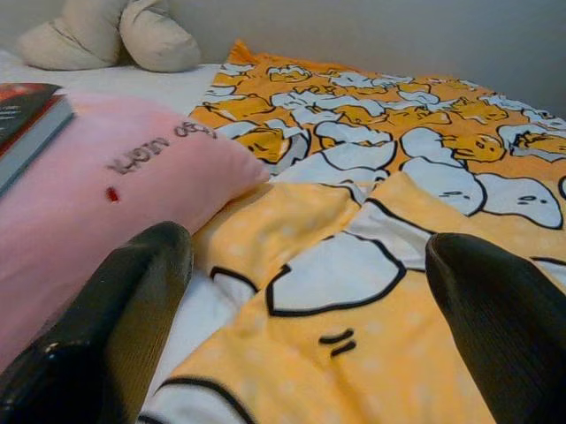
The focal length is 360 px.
**Camera distance of the pillow @ 107,177?
[A] 0.127 m [B] 0.231 m [C] 0.421 m [D] 0.767 m**
B

**The spot at pixel 56,230 or the spot at pixel 332,276: which one is nearer the camera?
[A] the spot at pixel 56,230 [B] the spot at pixel 332,276**
A

**Under 0.1 m from the camera, the spot at pixel 134,316?
[A] Yes [B] No**
A

